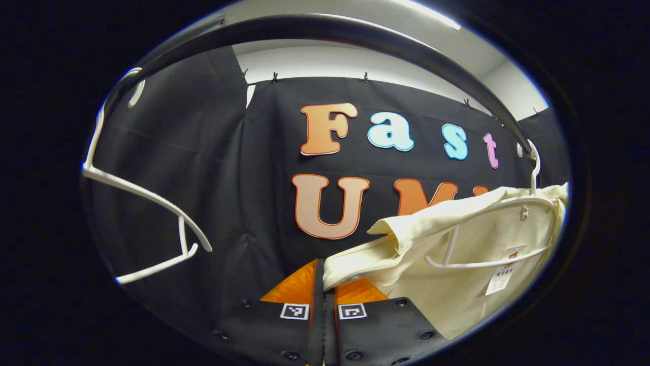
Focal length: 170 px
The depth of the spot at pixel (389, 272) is 4.9 inches.
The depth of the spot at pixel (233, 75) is 23.8 inches.
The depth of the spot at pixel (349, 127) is 28.7 inches.
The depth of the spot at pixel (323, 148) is 27.6 inches.
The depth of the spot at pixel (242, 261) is 24.5 inches.
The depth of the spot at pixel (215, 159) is 22.9 inches.
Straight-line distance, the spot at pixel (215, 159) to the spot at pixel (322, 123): 20.9 inches.
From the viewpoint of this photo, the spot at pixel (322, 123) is 29.1 inches away.
